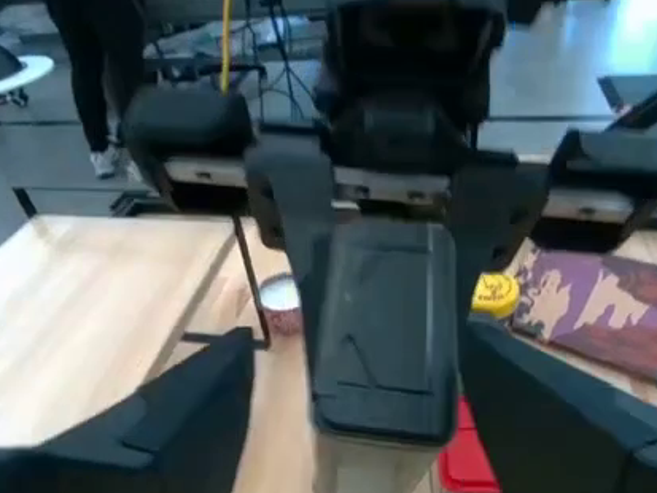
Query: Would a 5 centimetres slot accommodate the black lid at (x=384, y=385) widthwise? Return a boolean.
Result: True
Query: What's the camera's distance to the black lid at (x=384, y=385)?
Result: The estimated depth of the black lid at (x=384, y=385) from the camera is 10.7 centimetres.
